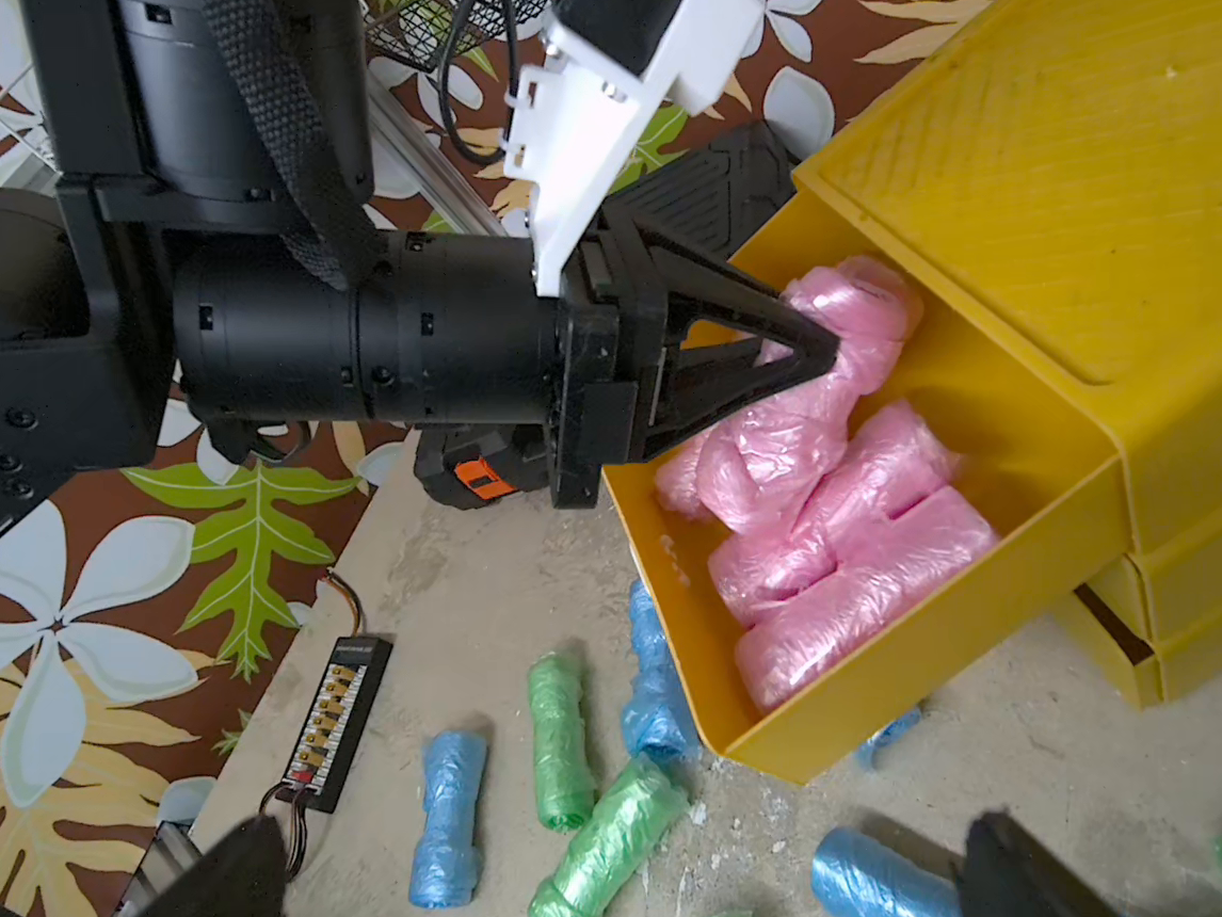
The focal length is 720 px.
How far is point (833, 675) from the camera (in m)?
0.218
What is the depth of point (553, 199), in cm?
19.3
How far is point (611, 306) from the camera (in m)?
0.192
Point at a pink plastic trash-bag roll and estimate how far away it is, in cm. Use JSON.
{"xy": [911, 552], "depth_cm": 24.6}
